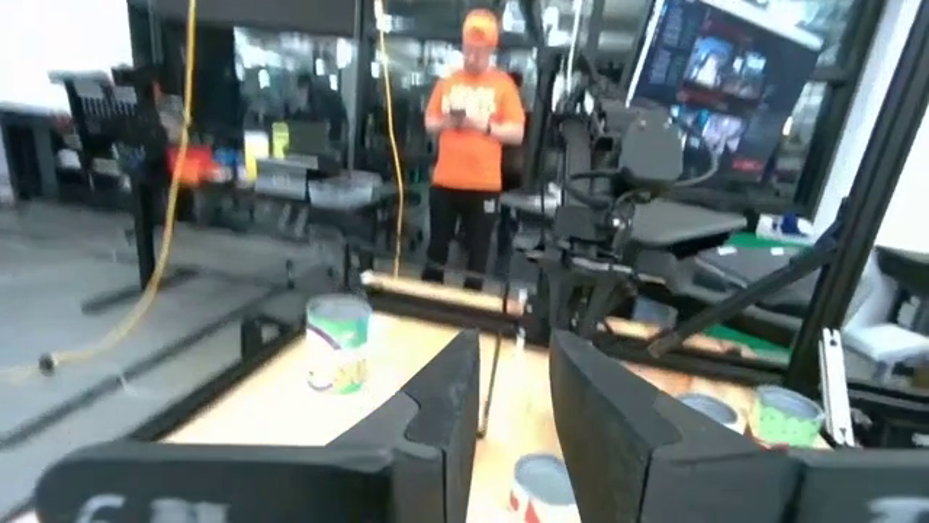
- How far ahead of the fingertips is the can at (337, 311), measured along the gripper's pointing direction?
- 33.5 cm
- Should you shift left or right to be lined up with the can at (337, 311)?
- left
